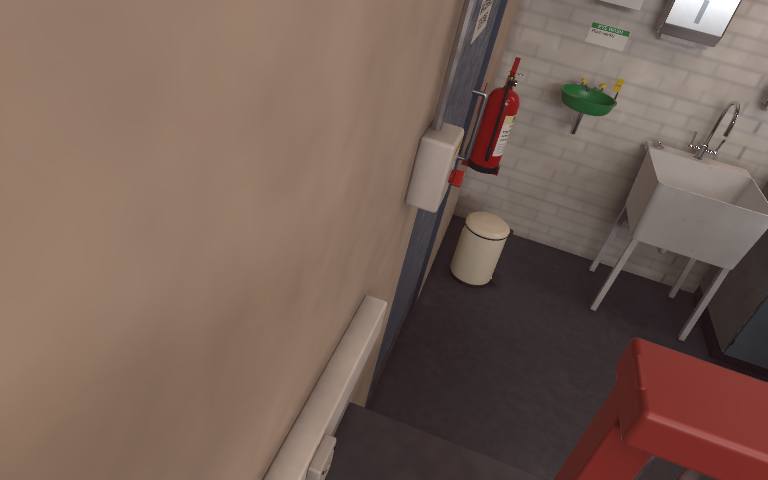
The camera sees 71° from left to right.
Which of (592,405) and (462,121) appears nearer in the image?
(462,121)

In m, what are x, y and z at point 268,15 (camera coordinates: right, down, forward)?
(-0.064, -0.124, 0.299)

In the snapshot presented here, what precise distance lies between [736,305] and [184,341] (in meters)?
3.248

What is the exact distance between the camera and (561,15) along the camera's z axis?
114.44 inches

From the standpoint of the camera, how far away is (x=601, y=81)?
118.54 inches

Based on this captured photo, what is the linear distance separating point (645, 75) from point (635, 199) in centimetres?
67.3

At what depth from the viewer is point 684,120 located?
298.5 cm

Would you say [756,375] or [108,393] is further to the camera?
[756,375]

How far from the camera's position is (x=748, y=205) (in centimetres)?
283.0

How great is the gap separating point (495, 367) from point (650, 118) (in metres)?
1.668

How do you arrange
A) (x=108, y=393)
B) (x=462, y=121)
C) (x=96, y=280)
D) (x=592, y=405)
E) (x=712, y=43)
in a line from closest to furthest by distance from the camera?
(x=96, y=280), (x=108, y=393), (x=462, y=121), (x=592, y=405), (x=712, y=43)

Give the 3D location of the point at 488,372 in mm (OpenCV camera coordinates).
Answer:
(494, 626, 2556)

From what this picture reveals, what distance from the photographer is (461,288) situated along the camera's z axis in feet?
9.993

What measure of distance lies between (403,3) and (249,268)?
343 millimetres

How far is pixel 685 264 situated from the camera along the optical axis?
325.8 centimetres

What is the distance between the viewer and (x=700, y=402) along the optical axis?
406 mm

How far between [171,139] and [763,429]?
444 mm

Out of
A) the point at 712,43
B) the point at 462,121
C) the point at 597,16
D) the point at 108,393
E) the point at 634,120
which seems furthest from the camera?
the point at 634,120

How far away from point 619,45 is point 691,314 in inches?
59.50

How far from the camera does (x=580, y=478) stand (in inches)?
18.63

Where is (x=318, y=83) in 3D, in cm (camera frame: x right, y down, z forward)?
(-4.9, -11.8, 40.8)

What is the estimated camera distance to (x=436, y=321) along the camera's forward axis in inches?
109.40

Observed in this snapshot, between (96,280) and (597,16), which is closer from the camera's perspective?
(96,280)
